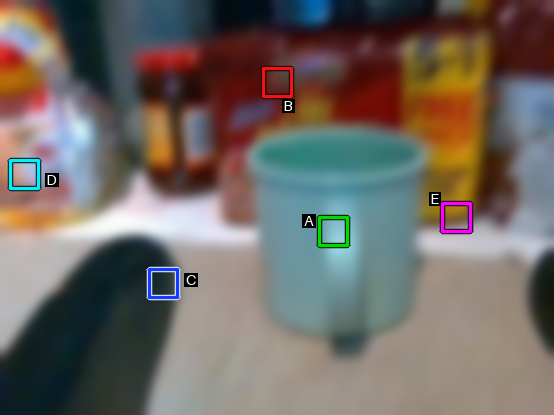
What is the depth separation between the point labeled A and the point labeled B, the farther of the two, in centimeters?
11.8 cm
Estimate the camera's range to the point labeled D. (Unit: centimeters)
39.3 cm
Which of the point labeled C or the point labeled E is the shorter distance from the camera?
the point labeled C
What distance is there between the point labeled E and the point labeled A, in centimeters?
16.3 cm
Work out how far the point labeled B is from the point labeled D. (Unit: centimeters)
18.0 cm
